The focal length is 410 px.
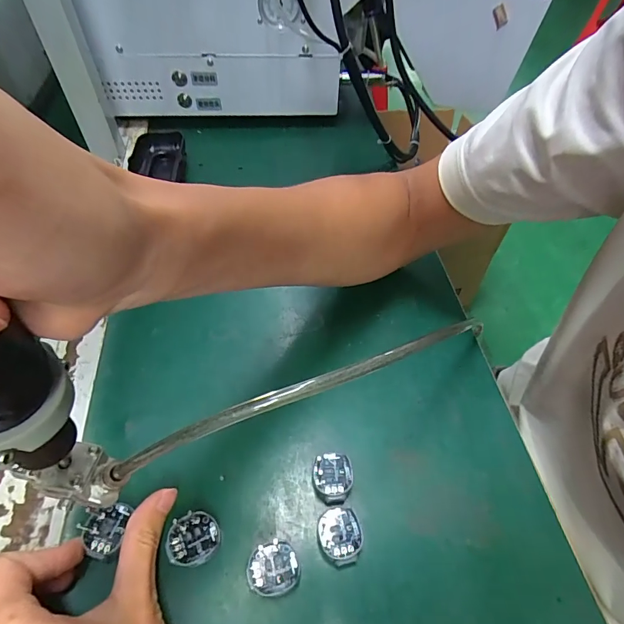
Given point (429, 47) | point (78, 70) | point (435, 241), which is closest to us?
point (435, 241)

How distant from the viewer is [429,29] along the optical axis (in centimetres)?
56.5

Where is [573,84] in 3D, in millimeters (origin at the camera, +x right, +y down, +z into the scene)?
(133, -115, 206)

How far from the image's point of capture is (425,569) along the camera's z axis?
0.751 ft

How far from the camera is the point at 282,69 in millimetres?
477

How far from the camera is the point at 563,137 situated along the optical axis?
0.205 m

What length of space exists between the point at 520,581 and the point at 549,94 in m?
0.265

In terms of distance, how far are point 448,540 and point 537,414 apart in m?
0.193

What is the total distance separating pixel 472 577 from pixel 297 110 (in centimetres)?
49.7

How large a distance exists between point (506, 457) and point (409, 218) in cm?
17.3

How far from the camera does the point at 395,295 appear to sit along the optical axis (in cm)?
35.0

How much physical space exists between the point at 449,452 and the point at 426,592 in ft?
0.268

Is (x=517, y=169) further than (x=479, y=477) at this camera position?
No

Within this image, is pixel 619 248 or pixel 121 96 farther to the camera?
pixel 121 96

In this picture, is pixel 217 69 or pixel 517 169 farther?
pixel 217 69

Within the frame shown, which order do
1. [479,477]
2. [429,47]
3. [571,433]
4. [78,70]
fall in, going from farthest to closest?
[429,47] > [78,70] > [571,433] > [479,477]

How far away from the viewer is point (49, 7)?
1.148 feet

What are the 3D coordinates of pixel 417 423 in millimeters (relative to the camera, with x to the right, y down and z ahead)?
(72, 77, 278)

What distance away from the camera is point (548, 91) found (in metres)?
0.218

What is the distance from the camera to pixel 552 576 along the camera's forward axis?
0.743 ft

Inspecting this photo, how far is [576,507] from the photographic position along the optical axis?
355 mm

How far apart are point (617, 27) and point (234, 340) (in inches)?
11.17

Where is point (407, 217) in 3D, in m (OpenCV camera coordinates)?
(0.066, -0.065, 0.279)
